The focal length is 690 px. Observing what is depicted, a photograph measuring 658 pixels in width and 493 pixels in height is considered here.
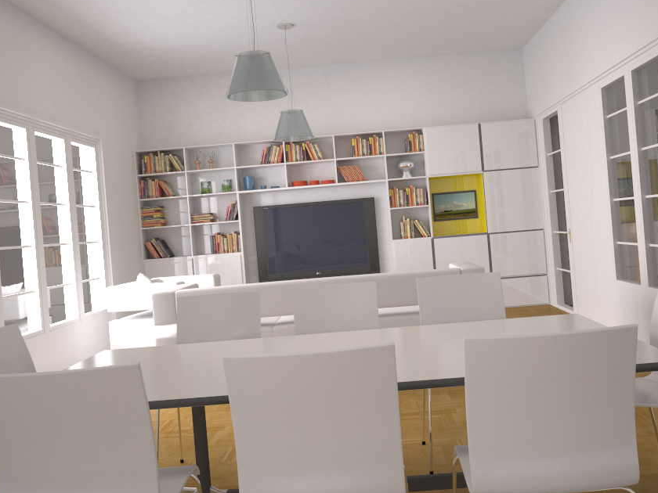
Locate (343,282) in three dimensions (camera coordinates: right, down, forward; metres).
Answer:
(0.11, 0.28, 5.44)

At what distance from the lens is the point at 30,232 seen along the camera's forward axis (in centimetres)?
645

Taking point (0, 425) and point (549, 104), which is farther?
point (549, 104)

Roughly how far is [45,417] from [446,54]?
8434 millimetres

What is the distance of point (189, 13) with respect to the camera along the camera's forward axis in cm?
694

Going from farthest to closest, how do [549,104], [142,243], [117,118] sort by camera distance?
[142,243], [117,118], [549,104]

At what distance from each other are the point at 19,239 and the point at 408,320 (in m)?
3.53

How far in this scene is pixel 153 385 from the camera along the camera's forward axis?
103 inches

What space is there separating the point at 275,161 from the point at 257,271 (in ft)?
5.03

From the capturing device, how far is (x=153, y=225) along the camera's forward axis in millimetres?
9454

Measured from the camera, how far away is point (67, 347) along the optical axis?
6.97 m

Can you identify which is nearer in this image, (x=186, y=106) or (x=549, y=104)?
(x=549, y=104)

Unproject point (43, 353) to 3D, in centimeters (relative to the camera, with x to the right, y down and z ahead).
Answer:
(-260, 97, 647)

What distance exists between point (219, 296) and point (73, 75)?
15.2 feet

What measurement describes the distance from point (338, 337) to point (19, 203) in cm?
416

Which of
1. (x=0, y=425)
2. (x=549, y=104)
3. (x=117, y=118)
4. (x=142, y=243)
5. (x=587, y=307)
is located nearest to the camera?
(x=0, y=425)

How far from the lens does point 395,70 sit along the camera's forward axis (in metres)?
9.51

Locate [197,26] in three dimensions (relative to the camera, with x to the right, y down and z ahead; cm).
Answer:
(-141, -235, 740)

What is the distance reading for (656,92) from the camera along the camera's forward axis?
5.40 m

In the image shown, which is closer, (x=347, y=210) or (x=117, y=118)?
(x=117, y=118)

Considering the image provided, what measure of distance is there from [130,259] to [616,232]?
228 inches

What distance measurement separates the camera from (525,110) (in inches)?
371

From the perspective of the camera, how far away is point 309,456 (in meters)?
1.97
